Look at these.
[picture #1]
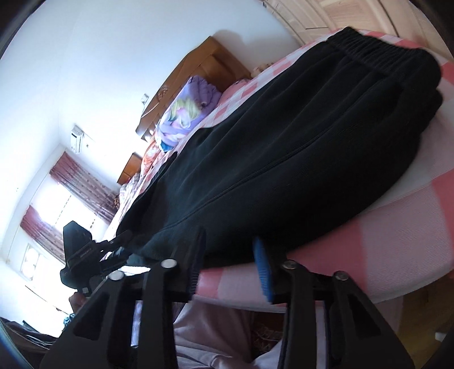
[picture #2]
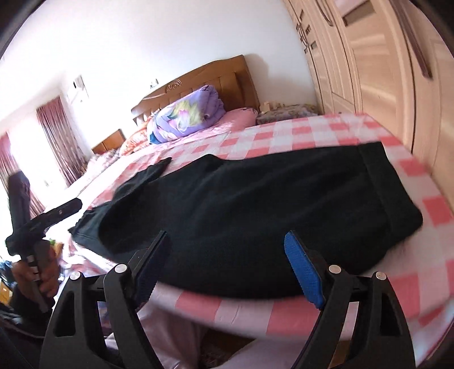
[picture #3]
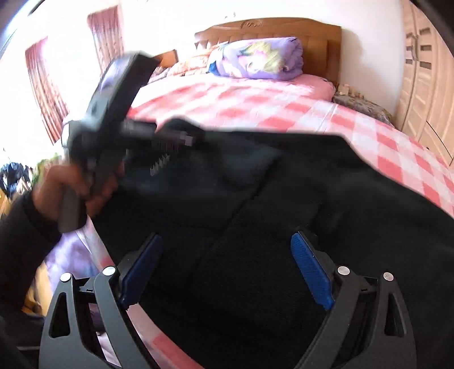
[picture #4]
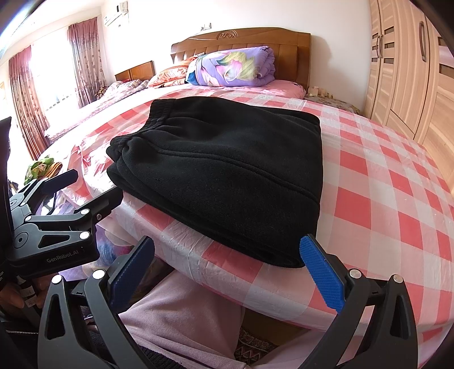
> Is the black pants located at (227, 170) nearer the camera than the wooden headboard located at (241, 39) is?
yep
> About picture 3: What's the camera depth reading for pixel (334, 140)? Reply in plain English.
The depth is 20.6 cm.
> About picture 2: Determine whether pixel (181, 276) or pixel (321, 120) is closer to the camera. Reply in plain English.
The closer one is pixel (181, 276).
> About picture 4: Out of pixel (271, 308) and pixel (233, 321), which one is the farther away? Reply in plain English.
Probably pixel (233, 321).
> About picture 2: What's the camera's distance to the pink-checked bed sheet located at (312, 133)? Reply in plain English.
It's 42.2 cm away.
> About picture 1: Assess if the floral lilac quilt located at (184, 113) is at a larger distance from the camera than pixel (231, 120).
yep
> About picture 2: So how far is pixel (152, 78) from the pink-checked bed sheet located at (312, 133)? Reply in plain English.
The distance is about 231.2 cm.
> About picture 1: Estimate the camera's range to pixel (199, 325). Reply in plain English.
The depth is 25.3 cm.
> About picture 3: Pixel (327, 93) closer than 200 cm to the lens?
yep
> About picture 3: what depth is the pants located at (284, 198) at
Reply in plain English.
The pants located at (284, 198) sits about 16.1 cm away.
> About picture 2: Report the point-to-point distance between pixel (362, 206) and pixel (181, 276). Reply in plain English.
It comes to 25.6 cm.
